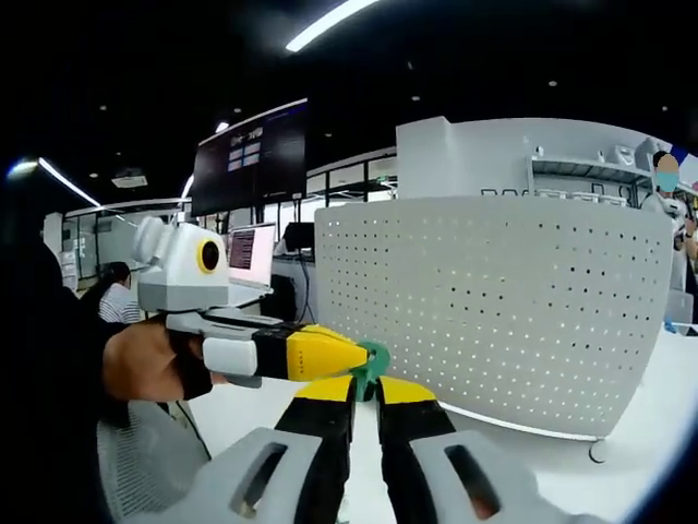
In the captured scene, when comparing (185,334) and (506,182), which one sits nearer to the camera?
(185,334)

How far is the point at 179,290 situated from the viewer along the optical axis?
11.7 cm

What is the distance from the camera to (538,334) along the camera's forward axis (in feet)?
0.800

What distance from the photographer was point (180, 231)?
0.411 feet

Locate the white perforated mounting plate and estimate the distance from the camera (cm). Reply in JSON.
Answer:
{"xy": [491, 306], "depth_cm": 29.3}

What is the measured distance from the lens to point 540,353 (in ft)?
0.790

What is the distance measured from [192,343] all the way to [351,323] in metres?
0.405

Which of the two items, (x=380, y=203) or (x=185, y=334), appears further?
(x=380, y=203)

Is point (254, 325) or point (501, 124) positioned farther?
point (501, 124)

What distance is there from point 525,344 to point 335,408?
314 mm

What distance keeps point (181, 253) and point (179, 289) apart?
0.024 meters

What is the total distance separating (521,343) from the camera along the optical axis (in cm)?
26.1

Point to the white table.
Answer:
[612,459]

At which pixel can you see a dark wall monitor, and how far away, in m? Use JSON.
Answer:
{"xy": [256, 158], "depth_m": 0.666}

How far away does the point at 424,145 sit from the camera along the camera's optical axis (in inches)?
101.17

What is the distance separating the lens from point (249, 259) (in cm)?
82.6

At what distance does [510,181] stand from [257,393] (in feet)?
9.321

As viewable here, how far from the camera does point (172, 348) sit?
0.110 metres

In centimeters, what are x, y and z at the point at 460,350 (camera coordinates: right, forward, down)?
(16.1, 33.2, 13.5)

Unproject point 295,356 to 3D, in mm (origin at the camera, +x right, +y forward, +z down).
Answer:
(-36, 115, 48)
